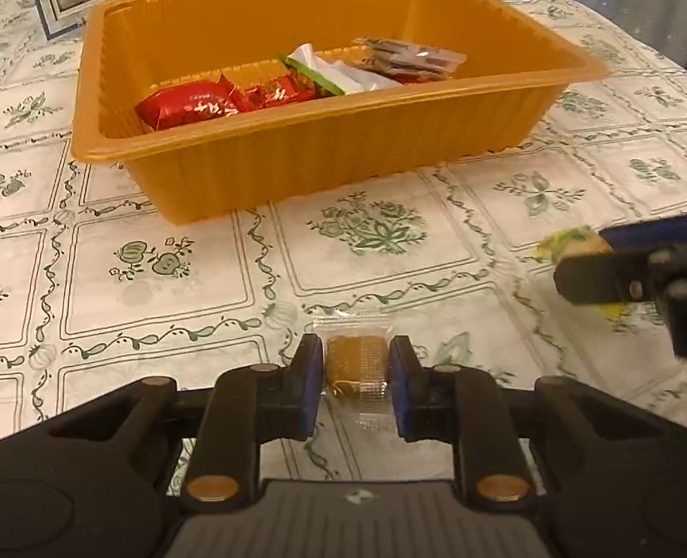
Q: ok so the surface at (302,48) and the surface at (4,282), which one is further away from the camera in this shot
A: surface at (302,48)
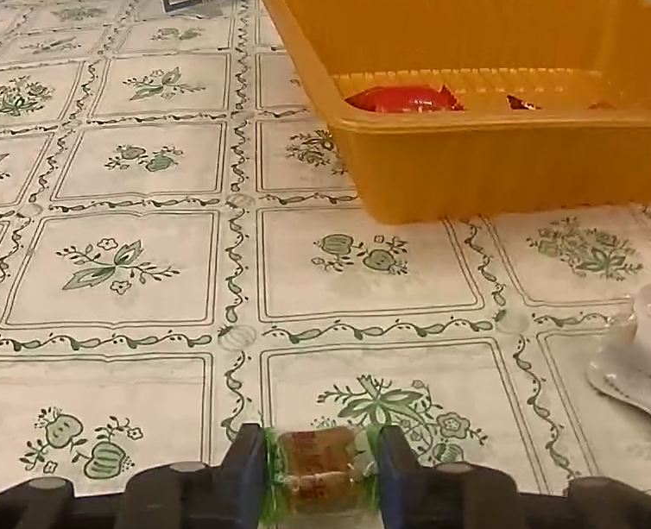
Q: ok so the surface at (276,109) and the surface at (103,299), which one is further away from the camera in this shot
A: surface at (276,109)
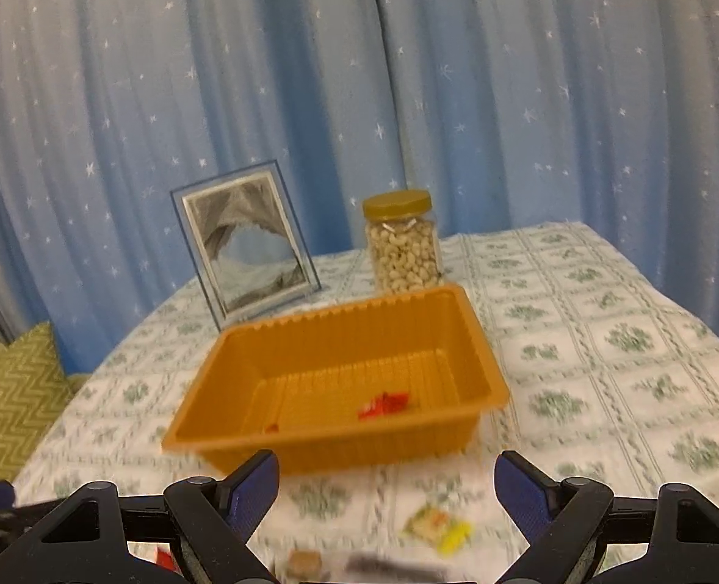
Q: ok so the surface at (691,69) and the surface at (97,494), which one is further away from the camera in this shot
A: surface at (691,69)
